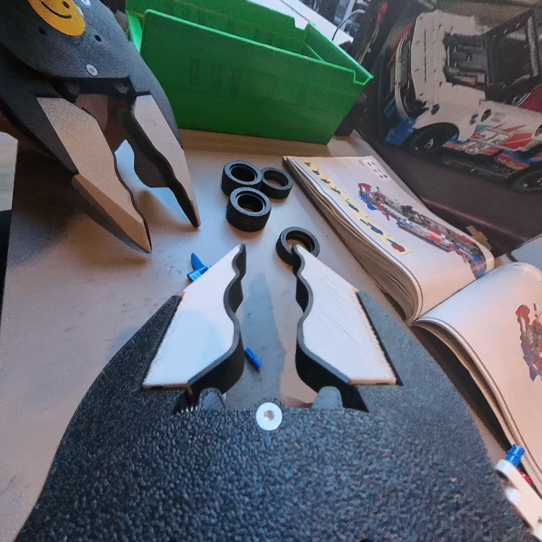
(1) Distance of the small blue pin at column 253, row 357 from the lens? Roughly is fine. Tell me briefly.
Solution: Close to 6 inches.
(2) Distance of pixel column 509, row 67 from the lens? Roughly is fine. Tell me briefly.
Solution: Close to 11 inches.
(3) Distance of the open instruction book at column 381, row 219 from the lens? Roughly is fine. Tell me briefly.
Solution: Close to 11 inches.
(4) Distance of the green bin at column 249, row 87 from the lens? Roughly is fine. Tell me briefly.
Solution: Close to 11 inches.
(5) Distance of pixel column 5, row 40 from the lens? Roughly is fine. Tell me briefly.
Solution: Close to 4 inches.
(6) Distance of pixel column 81, row 295 from the lens? Roughly is fine. Tell me briefly.
Solution: Close to 6 inches.
